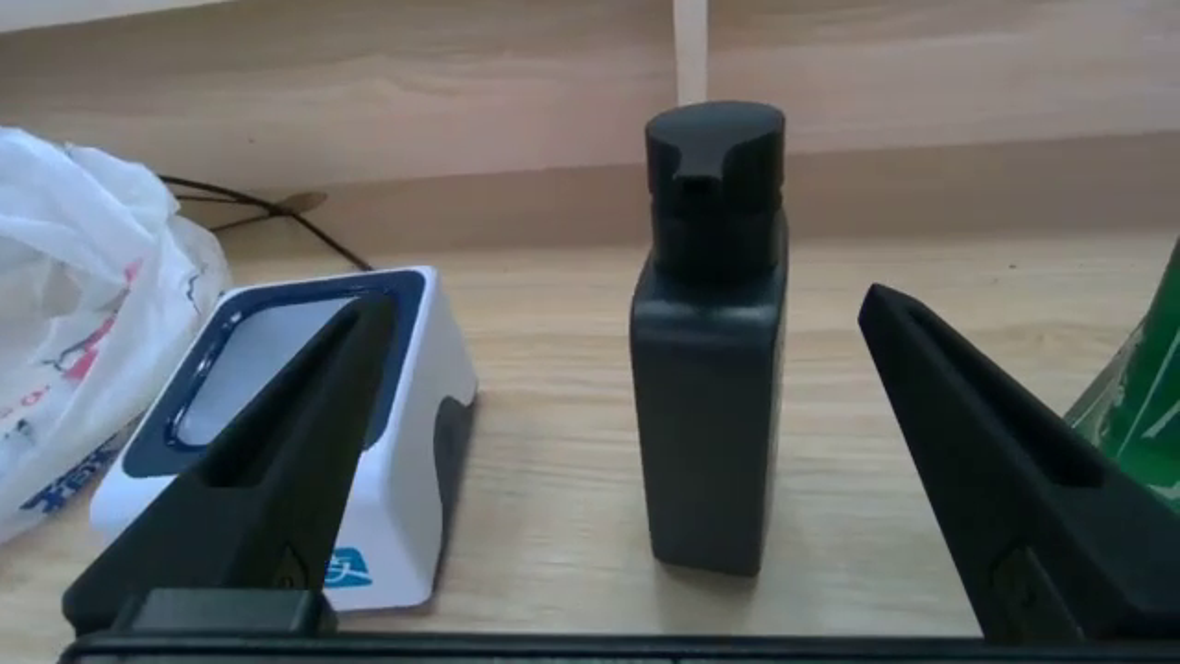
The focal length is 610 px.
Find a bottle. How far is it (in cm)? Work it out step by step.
Position in the image: (708, 406)
Edges: (628, 330), (783, 342)
Size in pixels = √((783 - 628)² + (342 - 330)²) = 155 px
Actual size ≈ 3.4 cm
Distance = focal length × actual size / size in pixels = 610 × 3.4 / 155 = 13.4 cm
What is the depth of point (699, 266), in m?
0.137
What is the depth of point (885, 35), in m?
0.373
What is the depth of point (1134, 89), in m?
0.369
